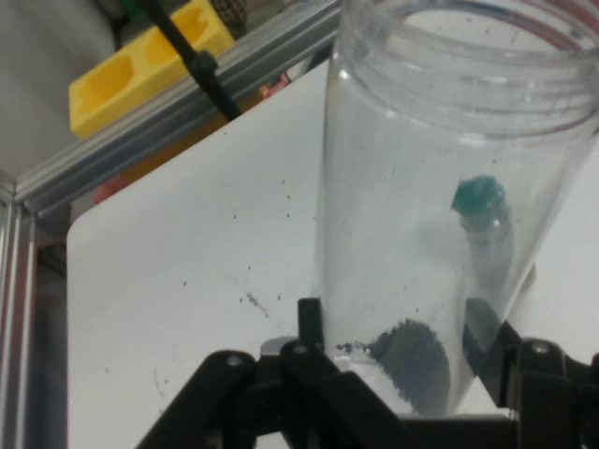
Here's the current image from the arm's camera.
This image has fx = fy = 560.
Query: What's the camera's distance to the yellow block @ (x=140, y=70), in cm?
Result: 95.3
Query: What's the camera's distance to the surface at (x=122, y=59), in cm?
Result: 101.1
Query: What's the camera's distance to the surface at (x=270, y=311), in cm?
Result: 52.0
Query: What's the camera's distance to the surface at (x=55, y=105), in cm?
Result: 144.3
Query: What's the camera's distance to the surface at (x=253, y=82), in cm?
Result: 91.1
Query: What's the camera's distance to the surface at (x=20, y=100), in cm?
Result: 128.0
